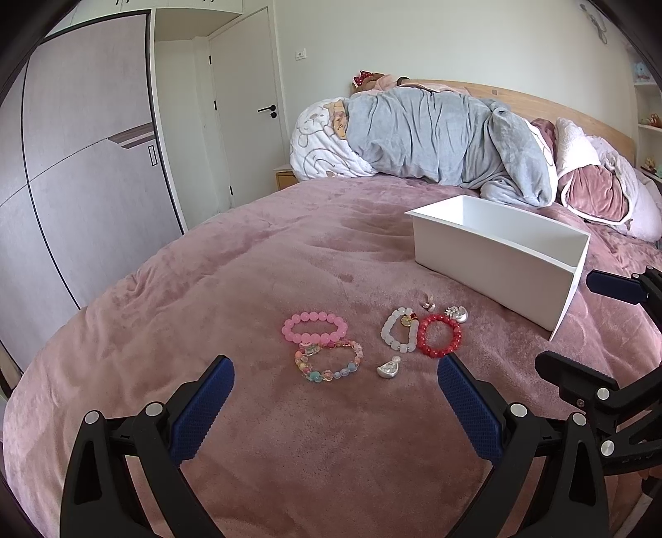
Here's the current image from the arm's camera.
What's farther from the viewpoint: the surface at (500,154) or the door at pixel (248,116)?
door at pixel (248,116)
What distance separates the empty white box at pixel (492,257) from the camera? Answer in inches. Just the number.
12
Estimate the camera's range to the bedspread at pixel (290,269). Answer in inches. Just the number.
17
